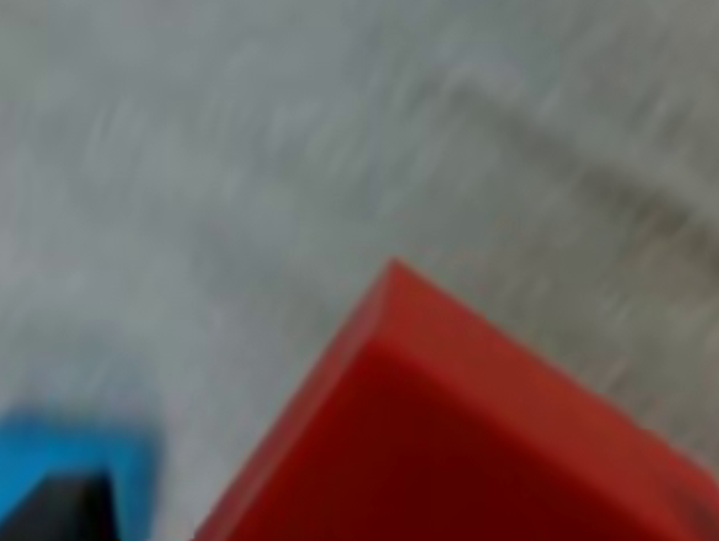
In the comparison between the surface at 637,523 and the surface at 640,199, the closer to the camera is the surface at 637,523.
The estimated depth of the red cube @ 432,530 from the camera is 103 mm.
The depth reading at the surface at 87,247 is 365 mm.
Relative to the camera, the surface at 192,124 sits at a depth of 365 mm.
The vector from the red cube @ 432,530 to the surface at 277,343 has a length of 262 mm.
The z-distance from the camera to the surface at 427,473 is 102 mm.
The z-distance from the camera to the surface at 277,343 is 363 mm.
